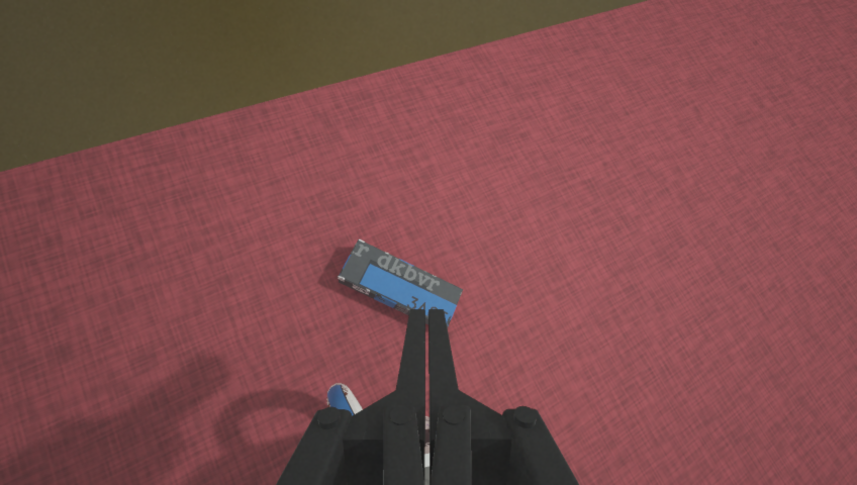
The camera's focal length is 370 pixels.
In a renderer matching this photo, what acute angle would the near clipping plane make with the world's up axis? 69°
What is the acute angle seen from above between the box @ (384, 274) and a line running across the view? 24°
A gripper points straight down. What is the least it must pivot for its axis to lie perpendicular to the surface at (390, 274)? 0°
